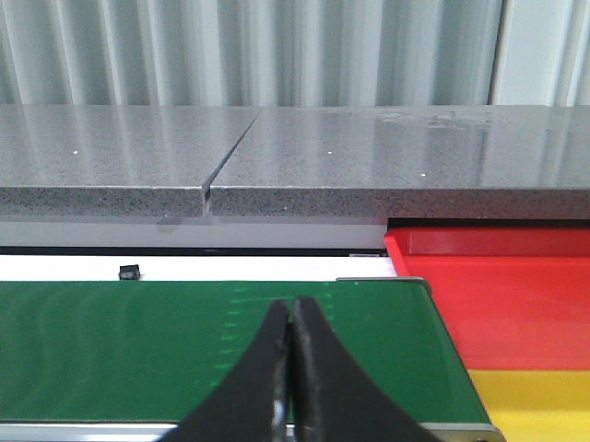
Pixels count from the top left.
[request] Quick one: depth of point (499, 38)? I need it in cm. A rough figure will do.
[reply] Approximately 103 centimetres
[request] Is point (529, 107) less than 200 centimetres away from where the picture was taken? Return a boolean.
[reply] True
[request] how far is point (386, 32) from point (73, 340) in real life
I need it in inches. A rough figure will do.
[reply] Approximately 38 inches
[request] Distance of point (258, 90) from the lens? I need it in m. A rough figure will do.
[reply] Approximately 1.11 metres
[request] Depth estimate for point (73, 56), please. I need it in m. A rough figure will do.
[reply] Approximately 1.10 metres
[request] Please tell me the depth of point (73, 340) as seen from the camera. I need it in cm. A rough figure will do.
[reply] Approximately 32 centimetres
